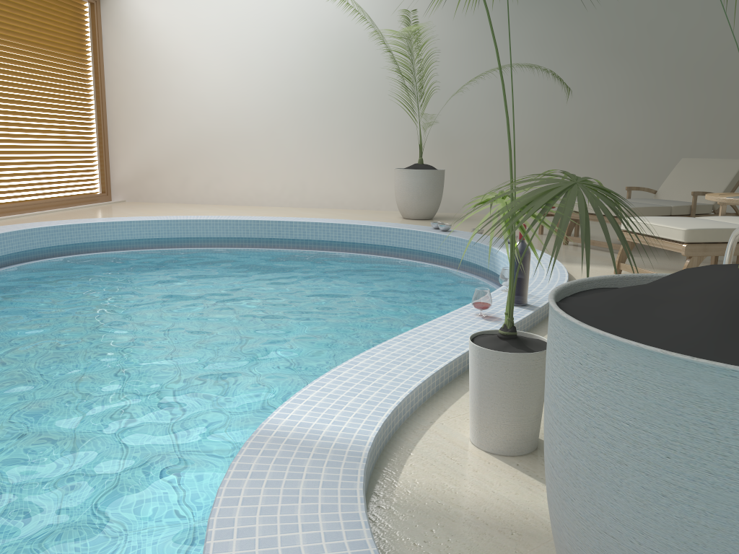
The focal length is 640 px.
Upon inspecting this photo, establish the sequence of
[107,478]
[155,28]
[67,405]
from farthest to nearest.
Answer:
[155,28], [67,405], [107,478]

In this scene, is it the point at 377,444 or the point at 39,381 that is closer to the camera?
the point at 377,444

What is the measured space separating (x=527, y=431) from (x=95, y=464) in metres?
1.54

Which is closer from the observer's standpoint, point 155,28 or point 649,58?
point 649,58

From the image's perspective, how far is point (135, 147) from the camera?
32.0ft

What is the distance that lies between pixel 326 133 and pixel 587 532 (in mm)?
8763

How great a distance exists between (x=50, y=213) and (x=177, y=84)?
8.95 ft

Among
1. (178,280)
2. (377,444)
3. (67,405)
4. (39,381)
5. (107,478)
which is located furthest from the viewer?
(178,280)

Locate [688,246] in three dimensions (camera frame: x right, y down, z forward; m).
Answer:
(2.04, -0.20, 4.09)

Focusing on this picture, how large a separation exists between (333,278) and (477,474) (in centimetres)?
404

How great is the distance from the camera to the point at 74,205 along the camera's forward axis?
9.04 metres

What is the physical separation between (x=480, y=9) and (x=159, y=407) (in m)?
7.62

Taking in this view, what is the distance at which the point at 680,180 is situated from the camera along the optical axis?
265 inches

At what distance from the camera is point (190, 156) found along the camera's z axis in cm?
967

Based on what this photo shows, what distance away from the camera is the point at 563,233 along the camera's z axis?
146cm

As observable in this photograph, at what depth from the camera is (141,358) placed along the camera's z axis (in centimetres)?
347

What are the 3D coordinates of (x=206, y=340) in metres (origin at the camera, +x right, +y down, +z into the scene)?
(-0.98, 0.38, 3.83)

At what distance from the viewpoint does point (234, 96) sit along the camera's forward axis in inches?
370

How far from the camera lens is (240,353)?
359 centimetres

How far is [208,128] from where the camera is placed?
955 centimetres

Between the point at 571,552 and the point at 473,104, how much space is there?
849 centimetres

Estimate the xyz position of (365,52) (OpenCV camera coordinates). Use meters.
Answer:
(-0.06, -3.17, 9.01)

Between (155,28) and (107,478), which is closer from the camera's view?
(107,478)
